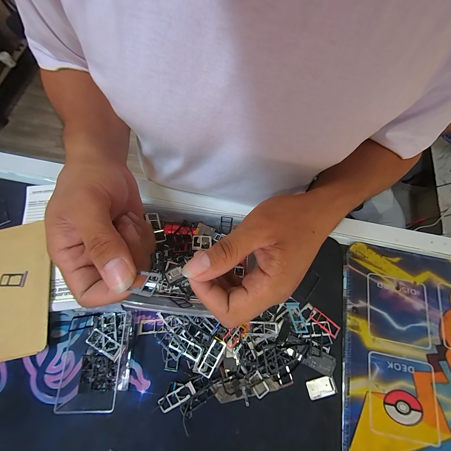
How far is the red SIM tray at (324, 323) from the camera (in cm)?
23.6
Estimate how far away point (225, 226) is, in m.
0.252
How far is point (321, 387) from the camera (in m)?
0.217
